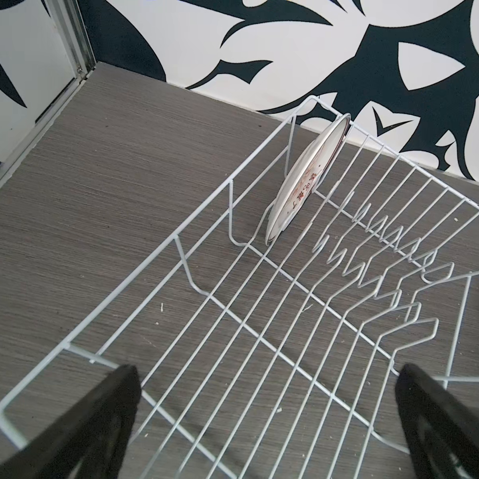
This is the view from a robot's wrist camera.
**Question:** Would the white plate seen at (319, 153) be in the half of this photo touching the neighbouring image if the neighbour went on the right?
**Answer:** yes

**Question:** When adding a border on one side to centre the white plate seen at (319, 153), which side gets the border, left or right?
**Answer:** right

